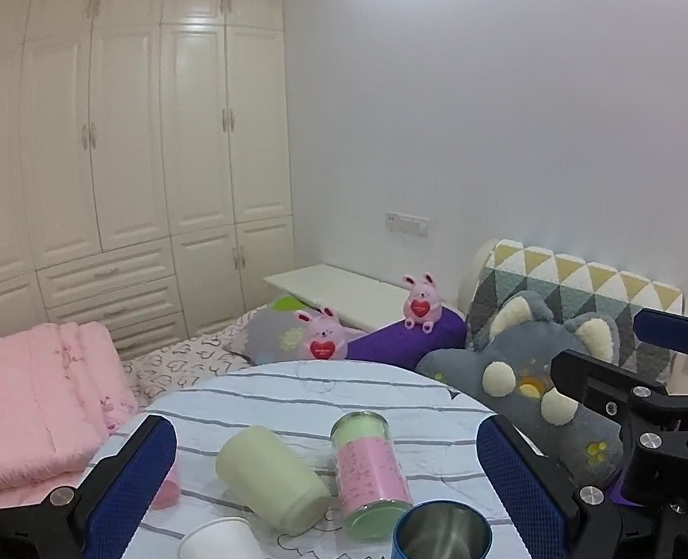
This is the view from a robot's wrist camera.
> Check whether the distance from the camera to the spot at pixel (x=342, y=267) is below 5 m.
yes
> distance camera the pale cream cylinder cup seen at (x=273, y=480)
Roughly 0.29 m.
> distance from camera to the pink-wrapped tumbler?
It's roughly 0.29 m from the lens.
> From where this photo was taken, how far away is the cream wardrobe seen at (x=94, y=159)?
Depth: 1.48 m.
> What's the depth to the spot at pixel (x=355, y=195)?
1.81 m, roughly.
